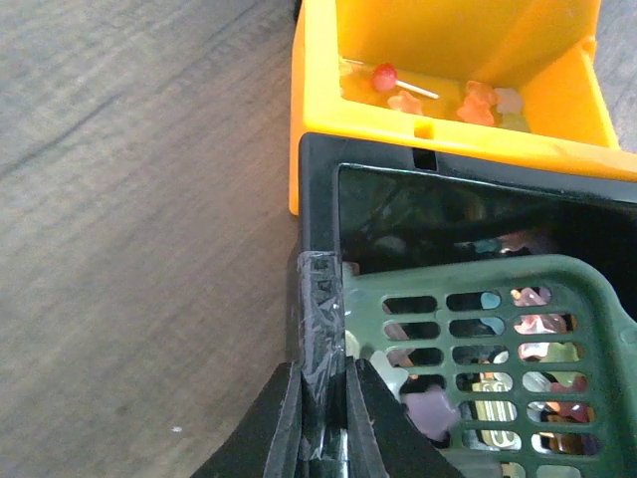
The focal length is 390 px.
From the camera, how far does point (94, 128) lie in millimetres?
170

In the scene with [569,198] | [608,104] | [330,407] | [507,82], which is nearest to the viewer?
[330,407]

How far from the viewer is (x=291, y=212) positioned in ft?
0.590

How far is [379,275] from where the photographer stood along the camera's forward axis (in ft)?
0.481

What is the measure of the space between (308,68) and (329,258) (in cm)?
6.2

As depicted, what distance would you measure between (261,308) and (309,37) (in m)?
0.102

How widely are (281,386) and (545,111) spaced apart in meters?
0.219

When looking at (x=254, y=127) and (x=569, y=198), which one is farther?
(x=254, y=127)

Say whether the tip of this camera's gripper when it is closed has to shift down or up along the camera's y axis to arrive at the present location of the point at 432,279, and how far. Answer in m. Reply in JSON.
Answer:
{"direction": "up", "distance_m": 0.021}

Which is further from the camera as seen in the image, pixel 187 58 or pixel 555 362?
pixel 187 58

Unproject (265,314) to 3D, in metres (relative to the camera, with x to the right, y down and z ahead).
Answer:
(-0.024, 0.030, 0.161)

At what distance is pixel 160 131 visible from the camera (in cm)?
17.8

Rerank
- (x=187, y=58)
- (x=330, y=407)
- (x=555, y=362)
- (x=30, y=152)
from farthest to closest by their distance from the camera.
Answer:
(x=187, y=58) > (x=30, y=152) > (x=555, y=362) > (x=330, y=407)

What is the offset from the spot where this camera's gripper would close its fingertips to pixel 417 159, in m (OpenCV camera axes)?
(0.026, -0.058, 0.014)

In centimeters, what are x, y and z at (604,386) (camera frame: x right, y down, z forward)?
(9.3, 4.8, 12.7)

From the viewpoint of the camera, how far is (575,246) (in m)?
0.147

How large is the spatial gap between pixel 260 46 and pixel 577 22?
15.9cm

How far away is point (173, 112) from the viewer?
18.3cm

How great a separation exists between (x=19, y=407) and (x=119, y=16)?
182 mm

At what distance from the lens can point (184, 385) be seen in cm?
14.4

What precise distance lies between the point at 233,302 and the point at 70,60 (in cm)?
13.7

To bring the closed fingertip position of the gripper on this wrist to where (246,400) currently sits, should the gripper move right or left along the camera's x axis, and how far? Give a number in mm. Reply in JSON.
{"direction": "left", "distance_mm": 30}

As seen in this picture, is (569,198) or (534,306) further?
(534,306)

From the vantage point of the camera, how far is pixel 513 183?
0.112 m

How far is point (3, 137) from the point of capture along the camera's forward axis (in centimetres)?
15.9

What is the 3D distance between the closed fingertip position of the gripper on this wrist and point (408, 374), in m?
0.064

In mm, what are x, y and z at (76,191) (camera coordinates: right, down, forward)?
(-101, -21, 159)
